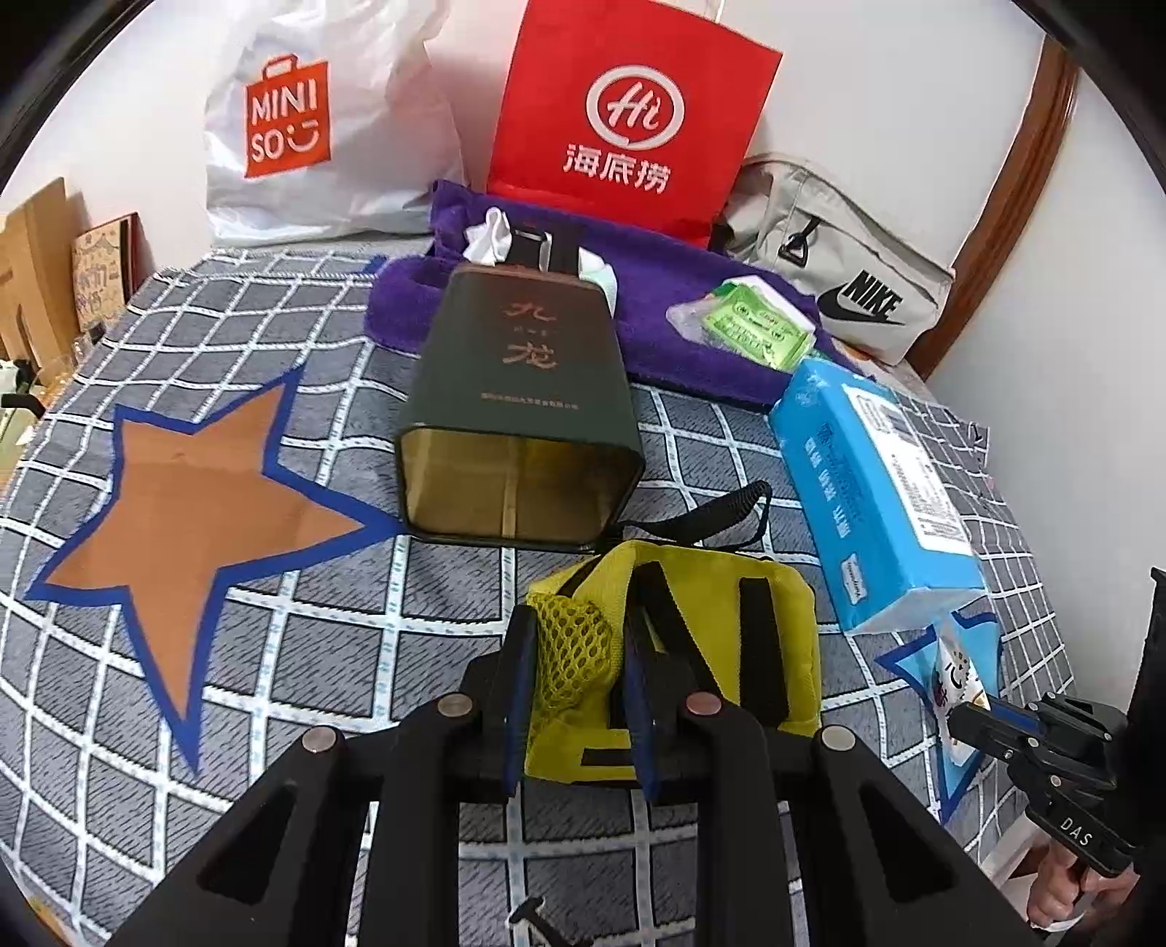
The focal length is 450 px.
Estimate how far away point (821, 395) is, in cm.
22.0
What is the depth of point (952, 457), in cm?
37.0
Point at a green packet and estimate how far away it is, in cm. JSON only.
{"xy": [758, 328], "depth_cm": 28.4}
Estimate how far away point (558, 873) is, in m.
0.11
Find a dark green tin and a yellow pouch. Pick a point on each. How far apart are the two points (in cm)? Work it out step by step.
Dark green tin: pixel (518, 394), depth ≈ 13.8 cm
Yellow pouch: pixel (700, 627), depth ≈ 13.7 cm
Difference in the image plane ≈ 9.5 cm
Depth difference = 13.8 − 13.7 = 0.1 cm
Total distance = √(difference in the image plane² + depth difference²) = √(9.5² + 0.1²) = 9.5 cm
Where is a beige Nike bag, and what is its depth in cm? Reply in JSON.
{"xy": [839, 270], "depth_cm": 37.2}
